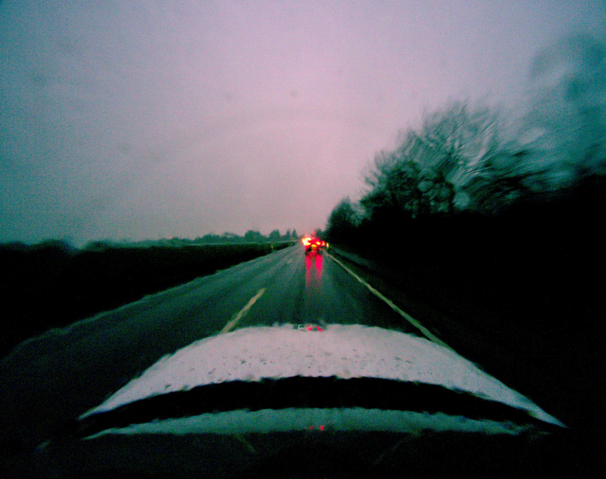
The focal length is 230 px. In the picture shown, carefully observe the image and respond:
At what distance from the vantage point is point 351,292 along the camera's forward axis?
6314mm

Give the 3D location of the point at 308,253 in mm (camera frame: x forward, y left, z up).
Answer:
(24493, -74, -1588)

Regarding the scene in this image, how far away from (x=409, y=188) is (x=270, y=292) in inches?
546

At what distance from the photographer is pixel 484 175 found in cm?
1444

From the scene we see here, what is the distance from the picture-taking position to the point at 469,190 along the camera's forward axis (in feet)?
39.8

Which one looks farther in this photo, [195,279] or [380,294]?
[195,279]

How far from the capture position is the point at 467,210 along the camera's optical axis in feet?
40.4

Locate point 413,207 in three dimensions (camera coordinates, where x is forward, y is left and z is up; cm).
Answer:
(1682, -784, 228)

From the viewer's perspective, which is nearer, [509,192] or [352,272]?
[352,272]

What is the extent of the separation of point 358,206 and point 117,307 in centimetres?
1733

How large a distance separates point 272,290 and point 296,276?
2597mm

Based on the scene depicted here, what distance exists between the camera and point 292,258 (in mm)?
18299

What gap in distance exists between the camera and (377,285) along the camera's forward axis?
7.86 metres

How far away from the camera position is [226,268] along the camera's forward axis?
13525 millimetres

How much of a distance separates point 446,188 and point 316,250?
13.1 m

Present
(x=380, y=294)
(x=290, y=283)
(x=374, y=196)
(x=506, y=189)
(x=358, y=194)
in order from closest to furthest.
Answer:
(x=380, y=294) → (x=290, y=283) → (x=506, y=189) → (x=374, y=196) → (x=358, y=194)

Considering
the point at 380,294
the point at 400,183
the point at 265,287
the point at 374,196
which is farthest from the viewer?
the point at 374,196

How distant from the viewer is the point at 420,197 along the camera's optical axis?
1829 cm

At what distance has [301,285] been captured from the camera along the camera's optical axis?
7.43m

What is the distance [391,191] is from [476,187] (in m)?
7.44

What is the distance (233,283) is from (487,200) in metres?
13.6

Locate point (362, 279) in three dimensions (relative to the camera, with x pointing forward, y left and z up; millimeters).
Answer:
(8337, -2014, -1515)

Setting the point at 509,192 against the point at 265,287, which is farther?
the point at 509,192
